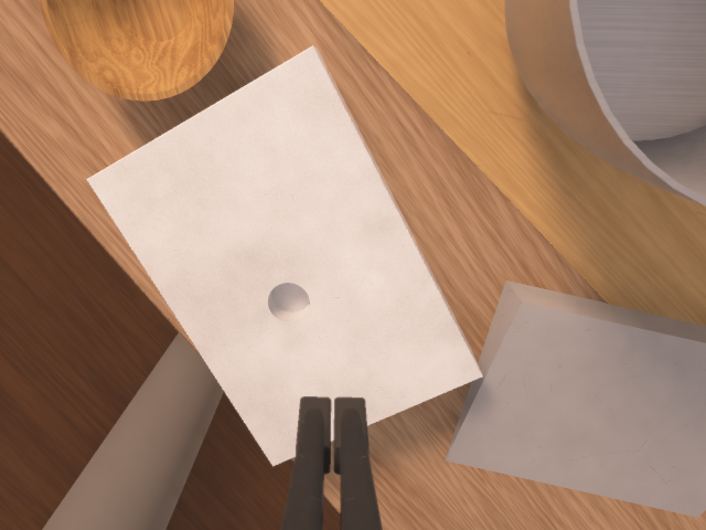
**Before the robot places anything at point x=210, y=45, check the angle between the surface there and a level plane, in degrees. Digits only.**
52

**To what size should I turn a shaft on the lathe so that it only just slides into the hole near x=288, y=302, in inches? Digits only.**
0.8

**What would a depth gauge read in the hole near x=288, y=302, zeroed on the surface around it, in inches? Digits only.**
0.5

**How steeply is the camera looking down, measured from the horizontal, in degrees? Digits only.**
72

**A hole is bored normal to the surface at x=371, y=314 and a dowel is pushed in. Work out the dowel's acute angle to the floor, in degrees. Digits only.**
90

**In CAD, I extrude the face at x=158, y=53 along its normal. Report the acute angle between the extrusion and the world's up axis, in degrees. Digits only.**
49

